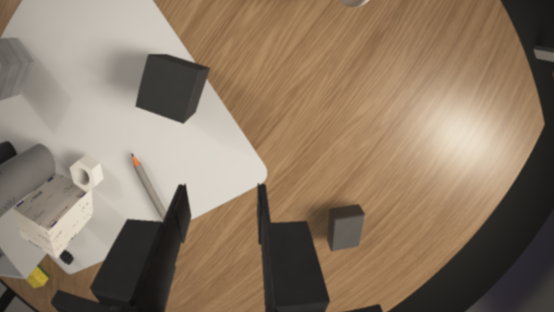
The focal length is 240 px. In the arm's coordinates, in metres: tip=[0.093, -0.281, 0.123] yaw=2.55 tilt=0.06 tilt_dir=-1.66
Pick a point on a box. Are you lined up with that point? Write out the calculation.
Box: pixel (54, 214)
Going straight down, the gripper lands at: (240, 117)
Offset right in the picture ≈ -0.219 m
Offset up in the picture ≈ -0.086 m
Picture right, in the arm's axes = (cos(yaw), sin(yaw)) = (cos(2.55), sin(2.55)) = (-0.830, 0.558)
Picture up, in the arm's axes = (-sin(yaw), cos(yaw)) = (-0.558, -0.830)
Move = offset right * picture right + offset up * picture up = -0.219 * (-0.830, 0.558) + (-0.086) * (-0.558, -0.830) = (0.230, -0.051) m
Goal = tip + move = (0.093, -0.281) + (0.230, -0.051) = (0.323, -0.332) m
Distance to move = sqrt(0.230^2 + (-0.051)^2) = 0.236 m
Lined up (within 0.02 m)? 0.236 >= 0.02, so no
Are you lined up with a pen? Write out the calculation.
Pen: pixel (148, 187)
Going straight down, the gripper lands at: (240, 117)
Offset right in the picture ≈ -0.110 m
Offset up in the picture ≈ -0.077 m
Picture right, in the arm's axes = (cos(yaw), sin(yaw)) = (cos(2.55), sin(2.55)) = (-0.830, 0.558)
Picture up, in the arm's axes = (-sin(yaw), cos(yaw)) = (-0.558, -0.830)
Move = offset right * picture right + offset up * picture up = -0.110 * (-0.830, 0.558) + (-0.077) * (-0.558, -0.830) = (0.134, 0.003) m
Goal = tip + move = (0.093, -0.281) + (0.134, 0.003) = (0.227, -0.278) m
Distance to move = sqrt(0.134^2 + 0.003^2) = 0.134 m
Lined up (within 0.02 m)? 0.134 >= 0.02, so no
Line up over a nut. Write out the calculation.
Nut: pixel (83, 176)
Going straight down, the gripper lands at: (240, 117)
Offset right in the picture ≈ -0.210 m
Offset up in the picture ≈ -0.068 m
Picture right, in the arm's axes = (cos(yaw), sin(yaw)) = (cos(2.55), sin(2.55)) = (-0.830, 0.558)
Picture up, in the arm's axes = (-sin(yaw), cos(yaw)) = (-0.558, -0.830)
Move = offset right * picture right + offset up * picture up = -0.210 * (-0.830, 0.558) + (-0.068) * (-0.558, -0.830) = (0.212, -0.061) m
Goal = tip + move = (0.093, -0.281) + (0.212, -0.061) = (0.305, -0.342) m
Distance to move = sqrt(0.212^2 + (-0.061)^2) = 0.221 m
Lined up before the move (within 0.02 m)? 0.221 >= 0.02, so no
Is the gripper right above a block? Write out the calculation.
Block: pixel (171, 87)
Going straight down, the gripper lands at: (240, 117)
Offset right in the picture ≈ -0.052 m
Offset up in the picture ≈ 0.040 m
Picture right, in the arm's axes = (cos(yaw), sin(yaw)) = (cos(2.55), sin(2.55)) = (-0.830, 0.558)
Picture up, in the arm's axes = (-sin(yaw), cos(yaw)) = (-0.558, -0.830)
Move = offset right * picture right + offset up * picture up = -0.052 * (-0.830, 0.558) + 0.040 * (-0.558, -0.830) = (0.021, -0.062) m
Goal = tip + move = (0.093, -0.281) + (0.021, -0.062) = (0.114, -0.343) m
Distance to move = sqrt(0.021^2 + (-0.062)^2) = 0.065 m
Lined up (within 0.02 m)? 0.065 >= 0.02, so no
